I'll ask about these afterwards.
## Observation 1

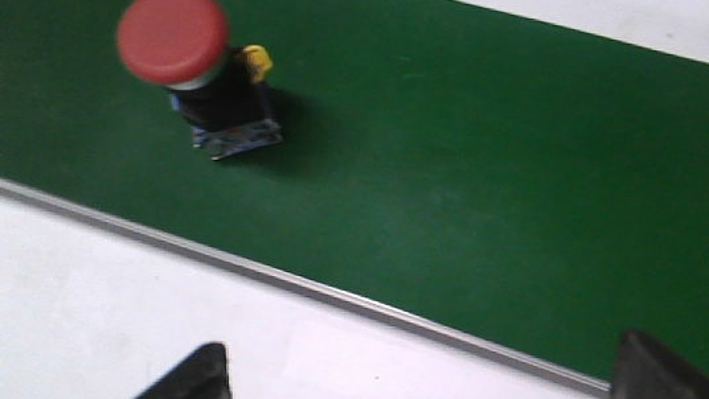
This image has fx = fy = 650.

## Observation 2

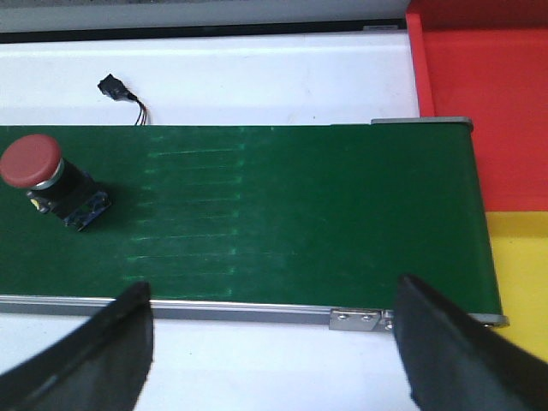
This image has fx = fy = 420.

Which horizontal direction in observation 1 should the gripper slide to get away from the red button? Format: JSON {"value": "right"}
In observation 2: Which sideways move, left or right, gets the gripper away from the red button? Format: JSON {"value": "right"}
